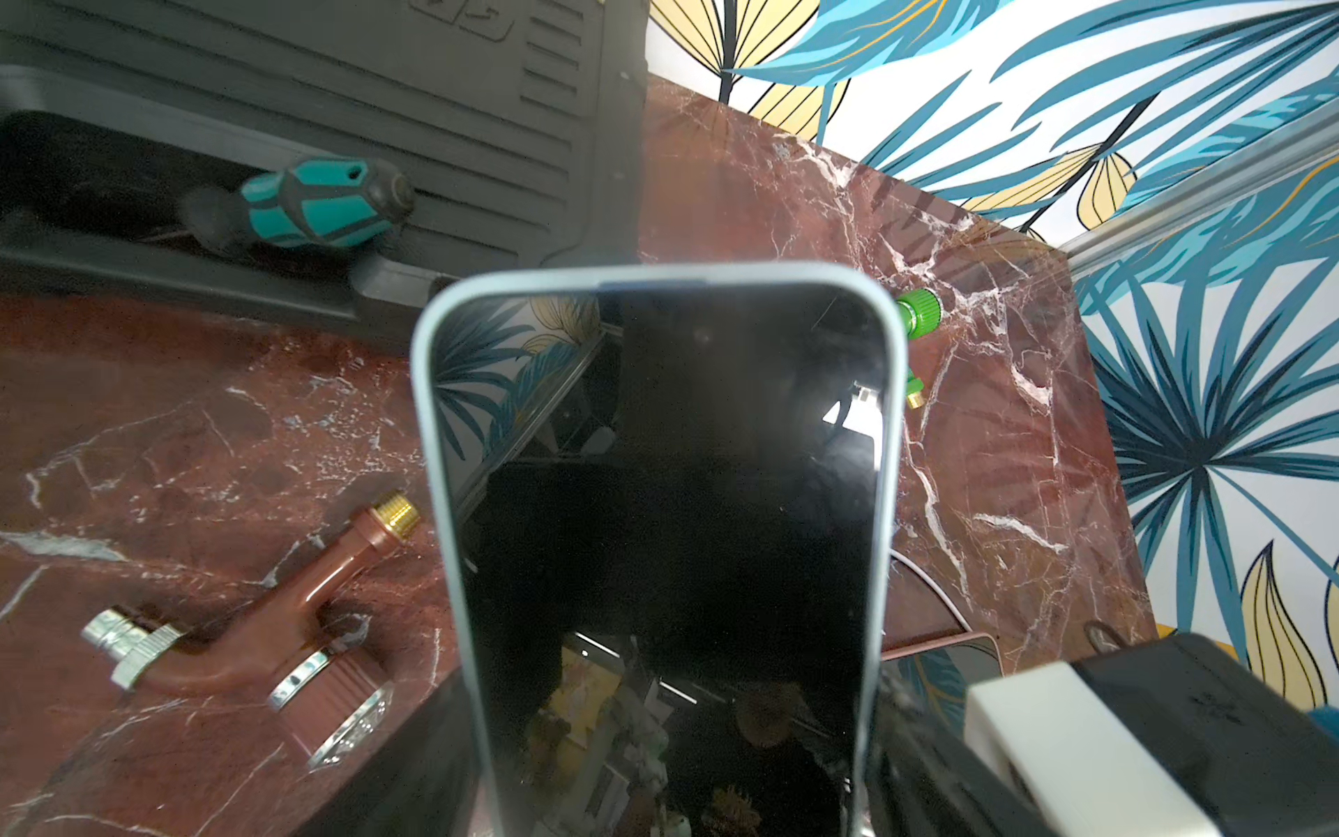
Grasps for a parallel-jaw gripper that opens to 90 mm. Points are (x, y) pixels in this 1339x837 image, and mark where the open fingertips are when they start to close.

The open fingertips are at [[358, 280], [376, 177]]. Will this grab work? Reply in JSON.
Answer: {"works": true}

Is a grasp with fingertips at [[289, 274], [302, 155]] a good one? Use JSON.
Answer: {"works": true}

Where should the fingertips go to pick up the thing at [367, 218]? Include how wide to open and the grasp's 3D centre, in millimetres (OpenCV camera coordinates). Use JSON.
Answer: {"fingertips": [[303, 138], [423, 296]], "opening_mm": 75, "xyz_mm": [-122, -74, 188]}

